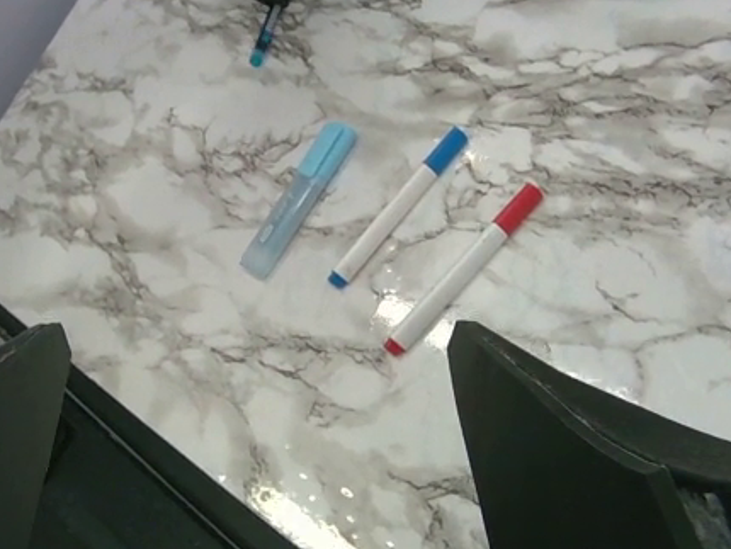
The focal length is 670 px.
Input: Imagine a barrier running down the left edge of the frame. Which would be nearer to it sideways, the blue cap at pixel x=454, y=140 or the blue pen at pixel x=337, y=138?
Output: the blue pen
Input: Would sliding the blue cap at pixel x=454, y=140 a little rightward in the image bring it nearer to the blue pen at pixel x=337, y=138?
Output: no
